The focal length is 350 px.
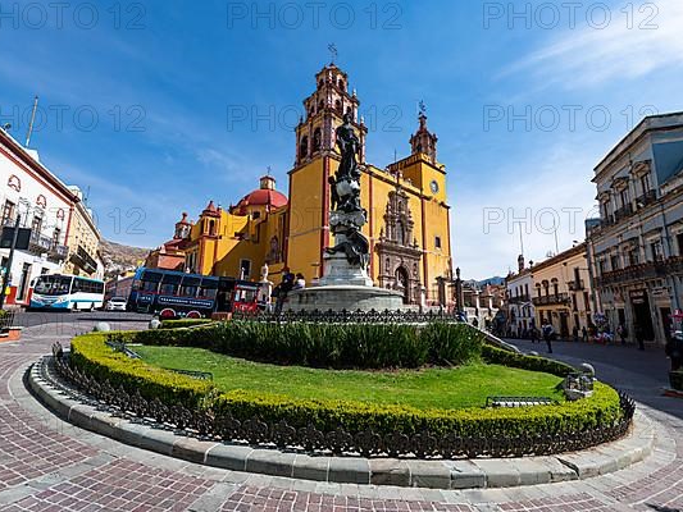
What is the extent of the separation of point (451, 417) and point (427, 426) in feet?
1.03

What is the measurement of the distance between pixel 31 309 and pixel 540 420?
31442 mm

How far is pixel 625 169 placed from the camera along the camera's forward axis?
2399 centimetres

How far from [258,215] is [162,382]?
138 feet

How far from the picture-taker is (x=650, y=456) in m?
4.87

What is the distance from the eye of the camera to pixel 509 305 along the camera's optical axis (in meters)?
48.5

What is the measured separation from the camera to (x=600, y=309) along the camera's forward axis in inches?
1064

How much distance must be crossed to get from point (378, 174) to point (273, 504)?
3431 centimetres

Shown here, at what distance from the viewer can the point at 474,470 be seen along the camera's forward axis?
3.83 m

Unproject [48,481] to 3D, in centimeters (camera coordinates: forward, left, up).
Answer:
(358, 289, -223)

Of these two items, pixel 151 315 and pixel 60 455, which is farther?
pixel 151 315

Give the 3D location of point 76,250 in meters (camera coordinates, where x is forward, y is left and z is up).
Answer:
(36.52, 26.70, 0.59)

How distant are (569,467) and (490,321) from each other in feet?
138

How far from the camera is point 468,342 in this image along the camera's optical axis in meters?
9.97

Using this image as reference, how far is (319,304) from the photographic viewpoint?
1130cm

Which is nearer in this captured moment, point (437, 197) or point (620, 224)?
point (620, 224)

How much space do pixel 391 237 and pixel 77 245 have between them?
105ft

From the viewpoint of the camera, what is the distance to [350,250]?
12.8 metres

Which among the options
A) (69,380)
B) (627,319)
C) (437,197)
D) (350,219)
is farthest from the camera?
(437,197)

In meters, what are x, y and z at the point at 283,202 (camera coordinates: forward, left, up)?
(48.90, 7.88, 7.33)

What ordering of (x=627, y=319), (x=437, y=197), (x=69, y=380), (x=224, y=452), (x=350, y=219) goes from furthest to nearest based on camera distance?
(x=437, y=197) > (x=627, y=319) > (x=350, y=219) > (x=69, y=380) > (x=224, y=452)

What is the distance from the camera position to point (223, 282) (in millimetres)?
27204

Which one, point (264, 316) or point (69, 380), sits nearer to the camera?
point (69, 380)
